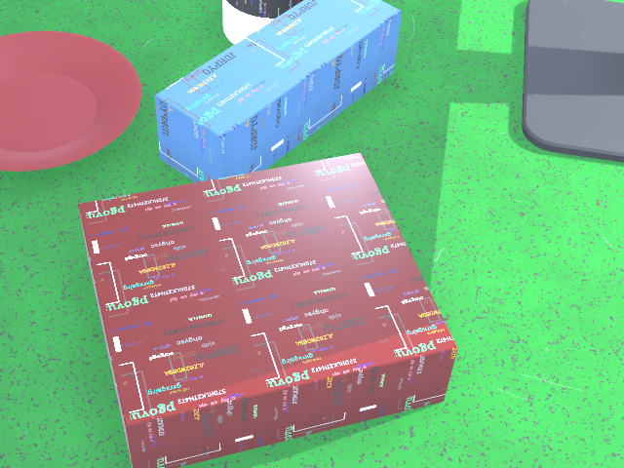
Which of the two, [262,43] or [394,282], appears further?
[262,43]

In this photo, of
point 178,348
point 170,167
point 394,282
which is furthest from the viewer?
point 170,167

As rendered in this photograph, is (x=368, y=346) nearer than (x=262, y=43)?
Yes

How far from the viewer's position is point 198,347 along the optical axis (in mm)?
585

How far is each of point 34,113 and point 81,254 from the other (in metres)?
0.158

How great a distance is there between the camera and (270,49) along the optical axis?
2.537 ft

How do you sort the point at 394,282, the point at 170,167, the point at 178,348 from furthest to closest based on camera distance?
1. the point at 170,167
2. the point at 394,282
3. the point at 178,348

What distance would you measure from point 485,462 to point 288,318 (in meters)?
0.152

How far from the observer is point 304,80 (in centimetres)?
75.1

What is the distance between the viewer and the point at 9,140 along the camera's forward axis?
77.8 centimetres

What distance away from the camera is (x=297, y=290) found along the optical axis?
618 millimetres

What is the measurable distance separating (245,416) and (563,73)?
456 mm

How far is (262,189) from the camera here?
2.219 ft

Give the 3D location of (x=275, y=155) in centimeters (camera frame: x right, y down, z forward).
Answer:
(-2.9, -6.2, 77.6)

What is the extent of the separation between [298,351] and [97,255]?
0.483ft

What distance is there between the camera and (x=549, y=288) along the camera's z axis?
0.709m

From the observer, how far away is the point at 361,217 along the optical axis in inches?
26.10

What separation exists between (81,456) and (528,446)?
278 millimetres

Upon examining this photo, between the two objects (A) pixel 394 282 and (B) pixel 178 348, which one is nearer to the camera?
(B) pixel 178 348

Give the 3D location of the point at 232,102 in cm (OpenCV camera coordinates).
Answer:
(-5.9, -9.7, 72.8)

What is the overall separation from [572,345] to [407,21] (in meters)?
0.377

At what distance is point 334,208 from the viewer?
66.8cm

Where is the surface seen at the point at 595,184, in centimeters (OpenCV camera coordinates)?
(22.5, -3.9, 78.3)
